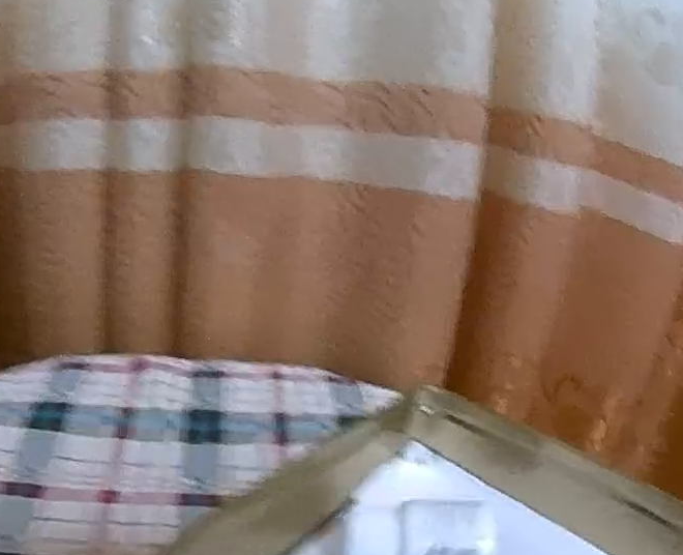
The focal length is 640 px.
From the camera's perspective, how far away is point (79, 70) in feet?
1.187

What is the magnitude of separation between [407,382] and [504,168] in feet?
0.557

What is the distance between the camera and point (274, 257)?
406mm

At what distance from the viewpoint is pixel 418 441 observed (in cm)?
30.4

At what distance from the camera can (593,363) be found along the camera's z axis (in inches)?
22.20

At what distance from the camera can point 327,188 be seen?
1.327 feet

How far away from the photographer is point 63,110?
1.205ft

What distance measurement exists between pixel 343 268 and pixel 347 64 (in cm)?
13.3

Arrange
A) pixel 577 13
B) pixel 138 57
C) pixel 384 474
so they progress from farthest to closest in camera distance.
pixel 577 13 > pixel 138 57 > pixel 384 474

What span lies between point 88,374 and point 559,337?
414mm

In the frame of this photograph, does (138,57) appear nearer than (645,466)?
Yes

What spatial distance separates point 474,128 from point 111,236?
240mm

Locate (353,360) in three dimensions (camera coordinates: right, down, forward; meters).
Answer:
(0.008, 0.056, 0.429)

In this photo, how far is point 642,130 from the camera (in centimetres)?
49.8

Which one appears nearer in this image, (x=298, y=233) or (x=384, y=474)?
(x=384, y=474)

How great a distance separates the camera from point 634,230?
1.703ft

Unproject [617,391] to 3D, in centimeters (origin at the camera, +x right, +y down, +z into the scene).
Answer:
(27.0, 9.0, 56.7)
